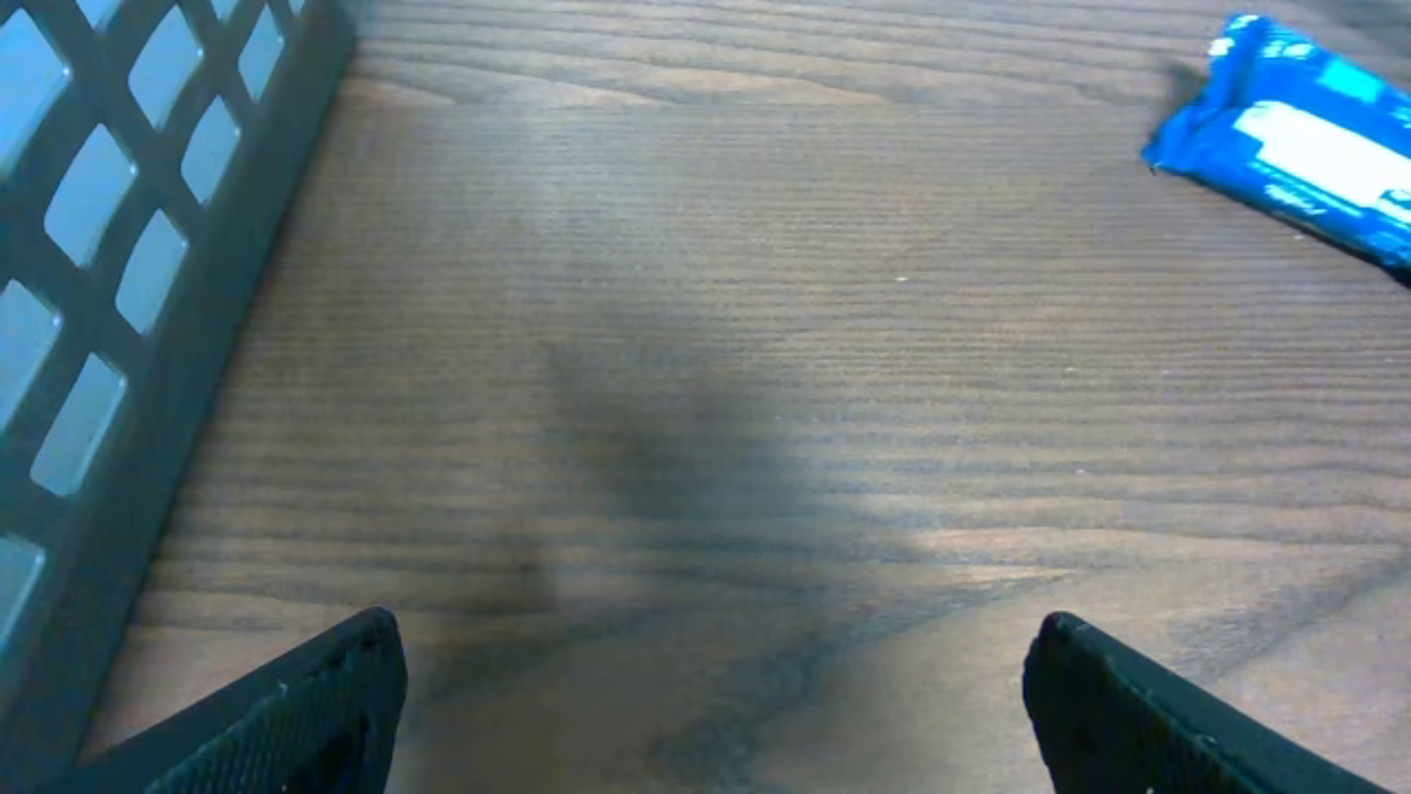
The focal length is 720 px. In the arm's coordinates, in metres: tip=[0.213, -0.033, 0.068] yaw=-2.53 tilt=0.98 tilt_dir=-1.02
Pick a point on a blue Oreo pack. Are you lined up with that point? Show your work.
Blue Oreo pack: at (1290, 135)
Going straight down, the gripper lands at: (677, 716)
Offset right in the picture ≈ 0.204 m
Offset up in the picture ≈ 0.181 m
Picture right, in the arm's axes = (cos(yaw), sin(yaw)) = (cos(-2.53), sin(-2.53)) = (-0.819, -0.574)
Picture up, in the arm's axes = (-sin(yaw), cos(yaw)) = (0.574, -0.819)
Move = offset right · picture right + offset up · picture up = 0.204 · (-0.819, -0.574) + 0.181 · (0.574, -0.819) = (-0.063, -0.265) m
Goal = tip + move = (0.213, -0.033) + (-0.063, -0.265) = (0.150, -0.298) m
Distance to move = √((-0.063)² + (-0.265)²) = 0.272 m
Lined up (within 0.02 m)? 0.272 ≥ 0.02, so no
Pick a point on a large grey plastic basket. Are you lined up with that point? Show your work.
Large grey plastic basket: at (164, 91)
Going straight down, the gripper lands at: (677, 716)
Offset right in the picture ≈ -0.112 m
Offset up in the picture ≈ 0.109 m
Picture right, in the arm's axes = (cos(yaw), sin(yaw)) = (cos(-2.53), sin(-2.53)) = (-0.819, -0.574)
Picture up, in the arm's axes = (-sin(yaw), cos(yaw)) = (0.574, -0.819)
Move = offset right · picture right + offset up · picture up = -0.112 · (-0.819, -0.574) + 0.109 · (0.574, -0.819) = (0.154, -0.025) m
Goal = tip + move = (0.213, -0.033) + (0.154, -0.025) = (0.367, -0.058) m
Distance to move = √(0.154² + (-0.025)²) = 0.156 m
Lined up (within 0.02 m)? 0.156 ≥ 0.02, so no
